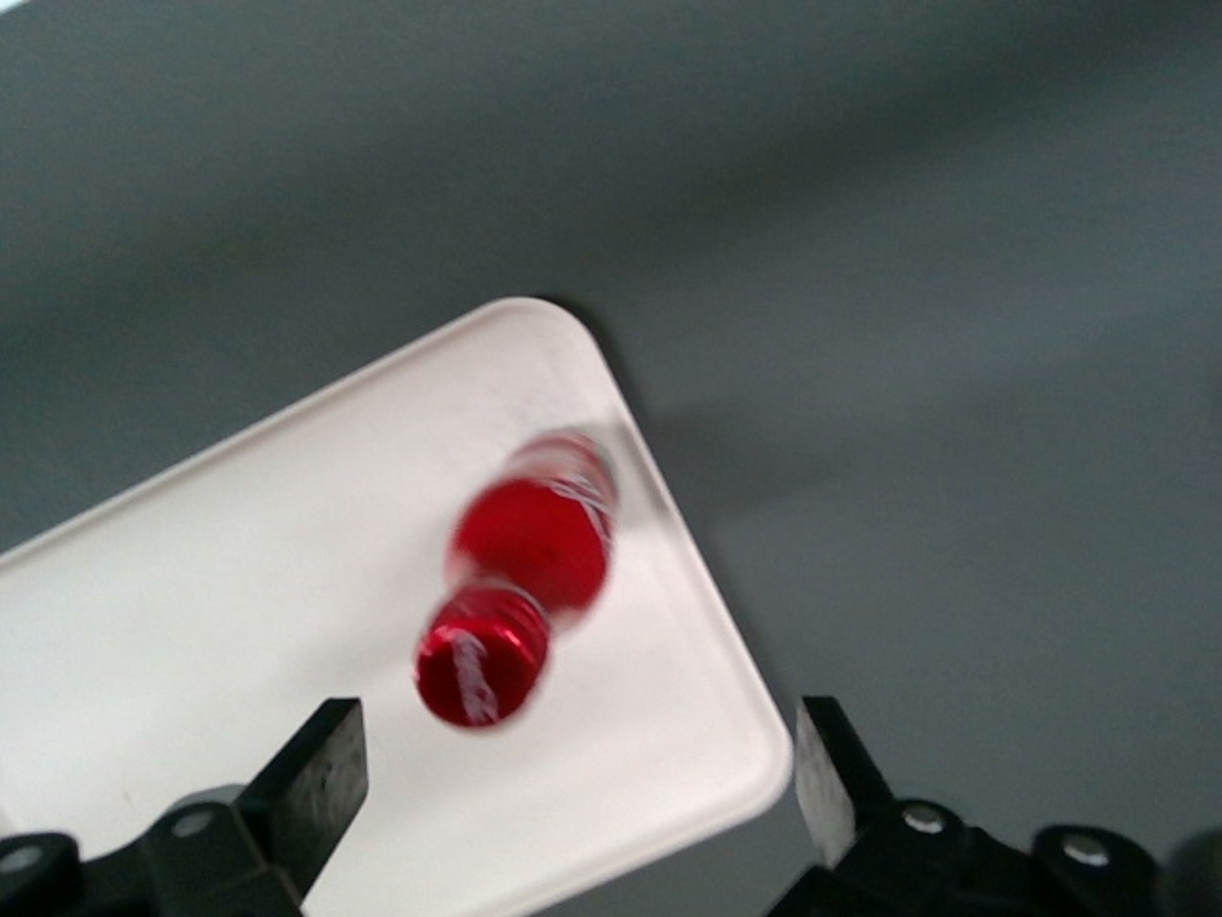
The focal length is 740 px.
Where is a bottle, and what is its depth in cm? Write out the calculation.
Location: (527, 553)
Opposite edges: (453, 535), (576, 620)
Size in pixels = sqrt((576 - 453)^2 + (620 - 535)^2) = 150 px
Real size ≈ 4.5 cm
Depth = focal length * real size / size in pixels = 740 * 4.5 / 150 = 22.2 cm
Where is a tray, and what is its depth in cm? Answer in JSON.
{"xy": [260, 581], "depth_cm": 33.3}
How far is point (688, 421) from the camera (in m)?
0.33
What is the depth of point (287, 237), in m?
0.31
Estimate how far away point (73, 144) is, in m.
0.30
